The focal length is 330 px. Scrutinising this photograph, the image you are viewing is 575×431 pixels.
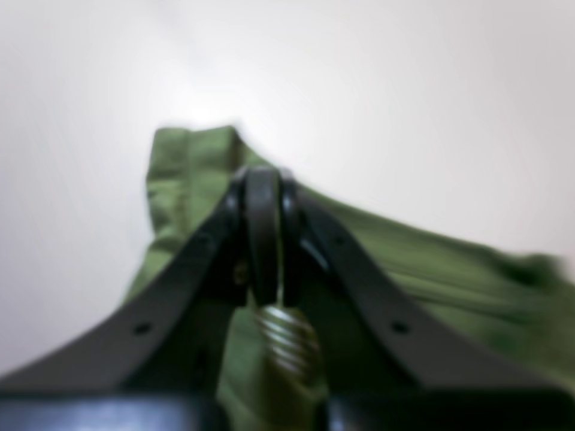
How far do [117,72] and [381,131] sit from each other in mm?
168

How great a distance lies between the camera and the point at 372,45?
0.201m

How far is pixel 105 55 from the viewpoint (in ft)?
0.678

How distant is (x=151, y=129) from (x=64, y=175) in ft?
0.190

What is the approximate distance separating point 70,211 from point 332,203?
0.150 m

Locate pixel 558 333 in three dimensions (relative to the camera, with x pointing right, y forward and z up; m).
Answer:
(0.130, 0.161, -0.057)

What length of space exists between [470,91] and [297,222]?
0.159 metres

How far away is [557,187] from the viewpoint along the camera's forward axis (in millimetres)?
179

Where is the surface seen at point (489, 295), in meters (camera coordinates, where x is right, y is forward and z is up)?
(0.098, 0.163, -0.039)

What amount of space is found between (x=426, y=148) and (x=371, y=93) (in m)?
0.045

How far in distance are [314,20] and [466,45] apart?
92mm

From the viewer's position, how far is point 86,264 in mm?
176

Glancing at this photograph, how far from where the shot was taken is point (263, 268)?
9.5 centimetres

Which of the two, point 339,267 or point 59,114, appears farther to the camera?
point 59,114

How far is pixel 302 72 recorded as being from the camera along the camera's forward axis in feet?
0.651

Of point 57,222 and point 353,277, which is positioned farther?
point 57,222

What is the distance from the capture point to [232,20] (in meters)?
0.211

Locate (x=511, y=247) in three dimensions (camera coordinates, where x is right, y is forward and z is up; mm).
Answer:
(115, 173, -16)

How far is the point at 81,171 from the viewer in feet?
0.619

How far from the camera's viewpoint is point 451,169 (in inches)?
7.19

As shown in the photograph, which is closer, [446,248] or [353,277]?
[353,277]
